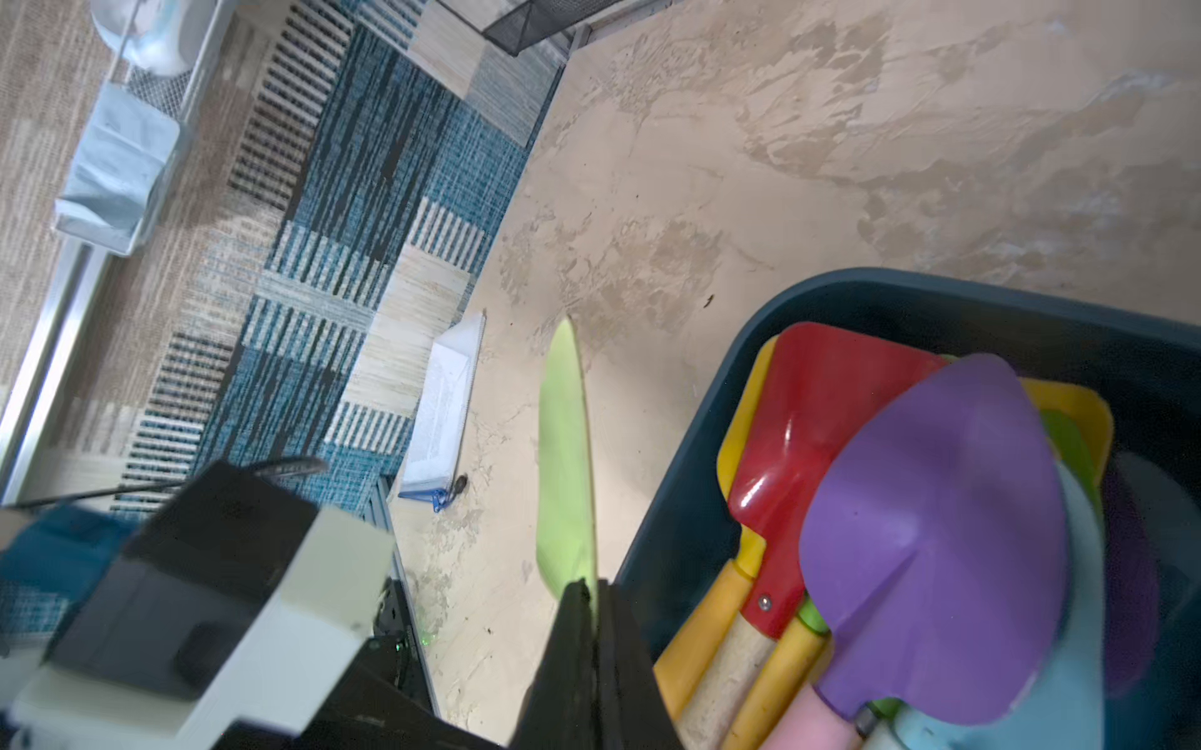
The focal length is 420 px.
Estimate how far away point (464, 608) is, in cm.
43.8
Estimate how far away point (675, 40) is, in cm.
43.2
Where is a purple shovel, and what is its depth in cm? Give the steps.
Pixel: (936, 522)
Edge pixels: (908, 703), (972, 355)
Size in the image = sqrt((972 - 908)**2 + (703 - 355)**2) = 354 px
True size ~ 10.3 cm
Depth = focal length * true size / size in the image = 420 * 10.3 / 354 = 12.2 cm
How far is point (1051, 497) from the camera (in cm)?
11.0
